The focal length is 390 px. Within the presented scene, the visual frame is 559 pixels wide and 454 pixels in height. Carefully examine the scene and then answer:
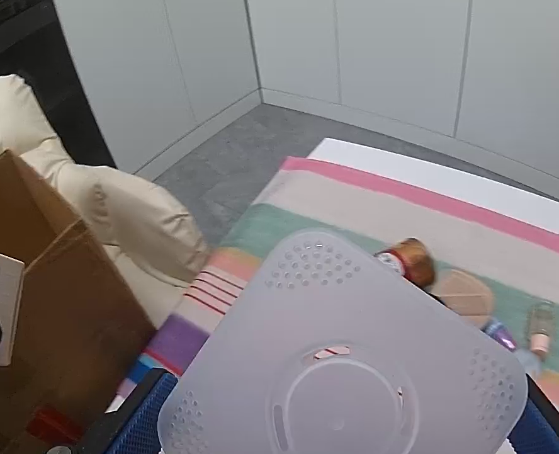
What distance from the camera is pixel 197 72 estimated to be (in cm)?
140.8

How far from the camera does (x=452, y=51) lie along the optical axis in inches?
40.17

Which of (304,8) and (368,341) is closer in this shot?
(368,341)

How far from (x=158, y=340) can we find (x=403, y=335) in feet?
1.20

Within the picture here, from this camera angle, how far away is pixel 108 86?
1138mm

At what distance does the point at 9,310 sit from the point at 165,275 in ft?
1.22

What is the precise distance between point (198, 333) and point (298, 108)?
4.527ft

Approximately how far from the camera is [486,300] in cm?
31.4

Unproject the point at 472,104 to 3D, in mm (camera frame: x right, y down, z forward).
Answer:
(597, -407, 1084)

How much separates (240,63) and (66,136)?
0.79 meters

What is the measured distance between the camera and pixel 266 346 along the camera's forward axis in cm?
9.3

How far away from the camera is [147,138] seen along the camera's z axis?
135.6 centimetres

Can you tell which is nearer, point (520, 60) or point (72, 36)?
point (520, 60)

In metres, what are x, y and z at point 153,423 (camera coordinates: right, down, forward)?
(-0.036, 0.052, 0.092)

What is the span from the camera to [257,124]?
5.282 ft

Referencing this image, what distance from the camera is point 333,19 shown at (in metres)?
1.23

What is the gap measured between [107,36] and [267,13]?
0.64 m

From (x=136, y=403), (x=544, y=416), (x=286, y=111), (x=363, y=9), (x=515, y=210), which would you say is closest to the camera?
(x=544, y=416)

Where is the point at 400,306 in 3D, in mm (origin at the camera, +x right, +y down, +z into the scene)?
(29, 19, 89)

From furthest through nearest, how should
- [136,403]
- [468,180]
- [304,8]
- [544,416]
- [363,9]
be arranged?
1. [304,8]
2. [363,9]
3. [468,180]
4. [136,403]
5. [544,416]

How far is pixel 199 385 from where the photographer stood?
0.09 meters

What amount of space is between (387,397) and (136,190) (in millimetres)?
463

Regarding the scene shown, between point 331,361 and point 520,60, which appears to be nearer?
point 331,361
